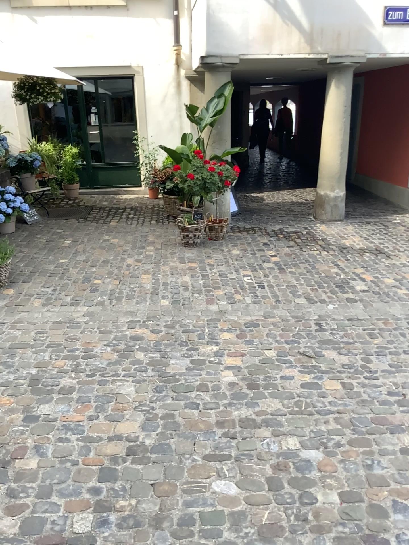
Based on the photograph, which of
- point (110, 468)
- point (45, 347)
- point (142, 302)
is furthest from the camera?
point (142, 302)

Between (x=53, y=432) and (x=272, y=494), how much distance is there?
1.12 metres

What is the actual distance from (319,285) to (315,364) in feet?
4.97

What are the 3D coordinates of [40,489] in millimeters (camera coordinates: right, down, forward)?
(-699, 957, 1940)

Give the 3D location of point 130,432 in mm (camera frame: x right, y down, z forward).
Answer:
(-376, 845, 2309)

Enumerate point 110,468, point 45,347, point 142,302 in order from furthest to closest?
1. point 142,302
2. point 45,347
3. point 110,468

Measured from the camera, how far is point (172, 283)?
4402mm

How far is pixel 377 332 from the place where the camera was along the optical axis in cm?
344

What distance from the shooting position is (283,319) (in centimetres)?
365

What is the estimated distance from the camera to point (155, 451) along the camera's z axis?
2180 millimetres

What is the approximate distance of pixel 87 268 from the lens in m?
4.78

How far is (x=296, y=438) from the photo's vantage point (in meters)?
2.28

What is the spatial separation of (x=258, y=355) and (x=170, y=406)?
809 millimetres

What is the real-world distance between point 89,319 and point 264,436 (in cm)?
182

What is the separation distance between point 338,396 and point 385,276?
2290 mm

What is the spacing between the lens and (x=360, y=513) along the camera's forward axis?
72.8 inches

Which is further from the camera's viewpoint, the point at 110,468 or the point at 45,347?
the point at 45,347

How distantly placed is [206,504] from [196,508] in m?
0.05

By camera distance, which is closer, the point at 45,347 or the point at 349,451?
the point at 349,451

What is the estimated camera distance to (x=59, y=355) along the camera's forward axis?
3021mm

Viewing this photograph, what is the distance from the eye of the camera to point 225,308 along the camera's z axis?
3.84 metres

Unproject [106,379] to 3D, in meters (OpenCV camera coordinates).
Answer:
(-0.59, 0.69, 2.77)
